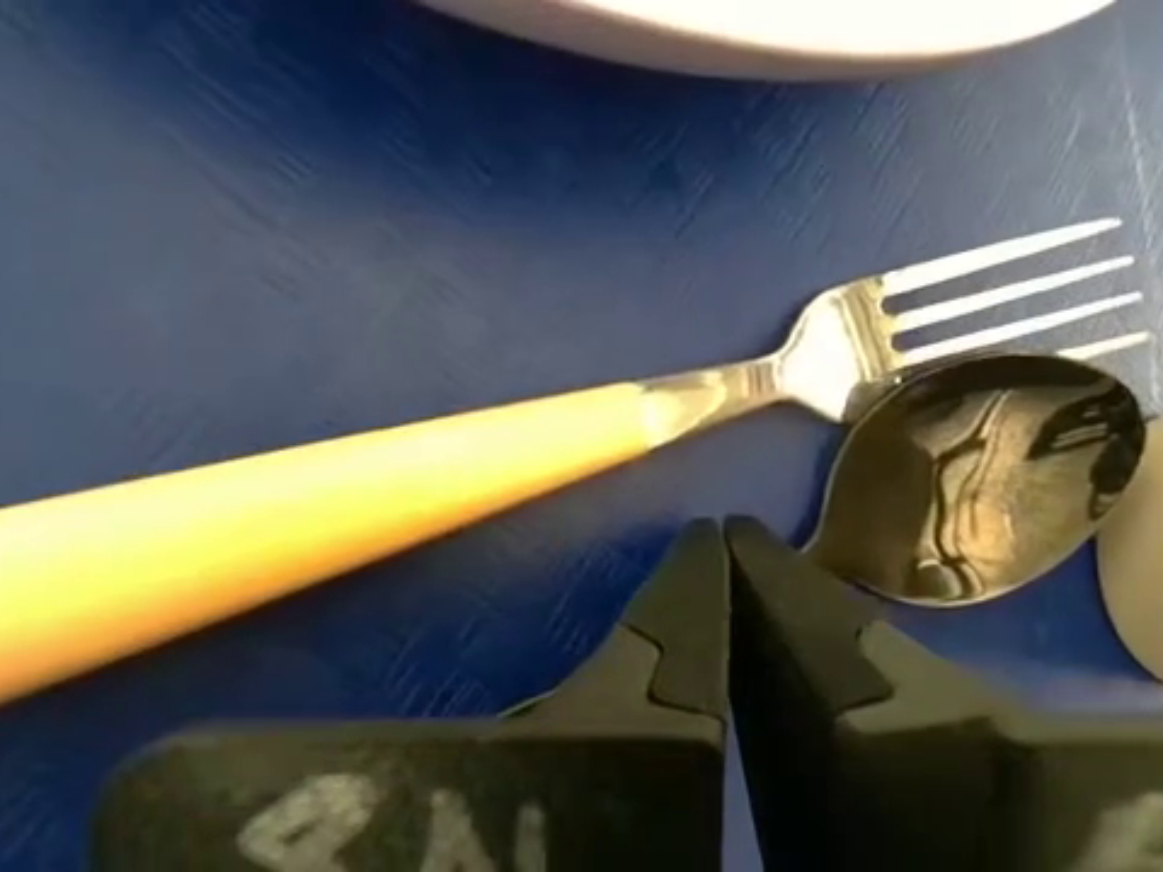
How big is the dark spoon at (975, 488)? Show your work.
Physical span: about 4.4 cm
Opposite edges: (924, 603), (1034, 358)
Span in pixels = sqrt((1034 - 924)^2 + (603 - 358)^2) = 269 px
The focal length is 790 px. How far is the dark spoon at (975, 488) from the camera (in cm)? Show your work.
Distance = focal length * physical span / span in pixels = 790 * 4.4 / 269 = 12.9 cm
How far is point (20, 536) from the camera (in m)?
0.072
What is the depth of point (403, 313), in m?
0.100
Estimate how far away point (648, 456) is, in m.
0.113
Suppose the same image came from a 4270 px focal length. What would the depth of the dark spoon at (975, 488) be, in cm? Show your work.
Distance = focal length * physical span / span in pixels = 4270 * 4.4 / 269 = 69.8 cm
